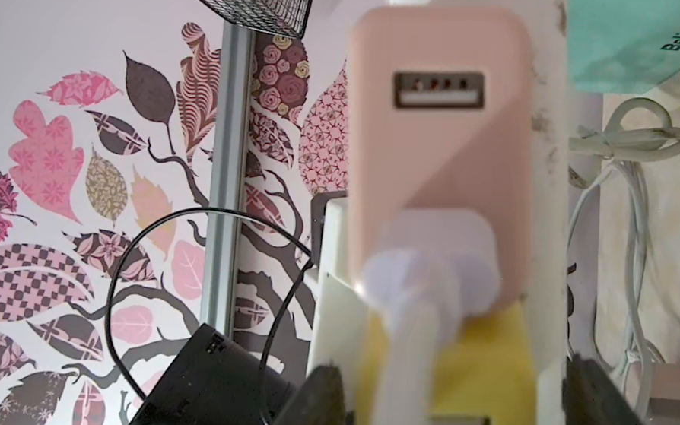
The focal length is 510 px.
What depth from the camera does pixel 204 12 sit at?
654 millimetres

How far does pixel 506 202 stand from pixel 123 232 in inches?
27.19

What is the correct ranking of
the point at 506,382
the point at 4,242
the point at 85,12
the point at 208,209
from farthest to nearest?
1. the point at 4,242
2. the point at 85,12
3. the point at 208,209
4. the point at 506,382

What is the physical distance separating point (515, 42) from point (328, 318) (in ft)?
0.546

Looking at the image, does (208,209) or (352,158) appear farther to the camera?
(208,209)

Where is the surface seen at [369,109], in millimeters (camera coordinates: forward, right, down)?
(69, 4, -13)

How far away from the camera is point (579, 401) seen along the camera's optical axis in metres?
0.086

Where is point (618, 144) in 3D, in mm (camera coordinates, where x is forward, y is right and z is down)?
(305, 182, -40)

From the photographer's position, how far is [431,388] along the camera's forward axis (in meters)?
0.072

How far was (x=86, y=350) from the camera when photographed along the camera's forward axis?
2.374 feet

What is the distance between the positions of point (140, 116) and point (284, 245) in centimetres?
22.9

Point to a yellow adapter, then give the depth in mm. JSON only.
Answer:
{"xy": [495, 372], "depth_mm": 72}

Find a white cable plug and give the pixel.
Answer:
(430, 270)

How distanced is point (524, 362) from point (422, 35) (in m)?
0.044

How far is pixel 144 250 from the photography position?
2.294 feet

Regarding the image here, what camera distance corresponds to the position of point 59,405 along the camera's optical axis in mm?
735

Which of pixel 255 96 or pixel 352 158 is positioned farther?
pixel 255 96

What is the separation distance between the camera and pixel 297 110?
0.651 m

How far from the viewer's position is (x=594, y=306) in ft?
1.970

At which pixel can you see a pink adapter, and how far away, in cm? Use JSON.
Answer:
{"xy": [440, 134], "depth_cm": 6.7}
